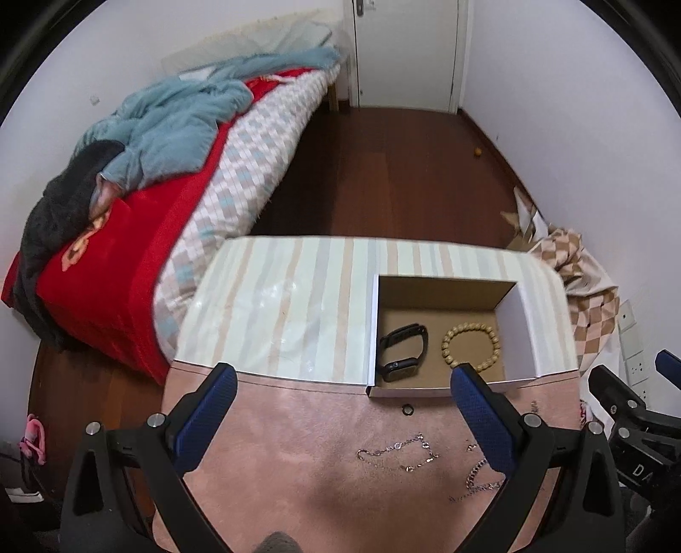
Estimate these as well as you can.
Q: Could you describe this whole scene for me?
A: A robot with dark grippers is working over a table covered with a striped cloth and a pinkish mat, where an open box holds a black wristband and a beaded bracelet. Some silver chains and a small dark ring lie on the mat in front of the box. Behind the table is a bedroom with a dark wooden floor, a closed white door, and a bed piled with red and blue bedding.
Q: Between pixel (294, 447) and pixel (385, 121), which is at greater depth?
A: pixel (385, 121)
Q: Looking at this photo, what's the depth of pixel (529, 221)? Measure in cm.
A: 69.3 cm
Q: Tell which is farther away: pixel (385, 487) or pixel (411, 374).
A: pixel (411, 374)
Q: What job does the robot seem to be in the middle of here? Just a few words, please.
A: Sorting jewellery into a box
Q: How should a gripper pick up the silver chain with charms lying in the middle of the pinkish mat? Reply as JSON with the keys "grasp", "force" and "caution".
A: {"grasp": "pinch a section of the chain from above with the fingertips", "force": "gentle but firm enough that the thin chain does not slip", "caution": "lift slowly so it does not tangle or snag"}
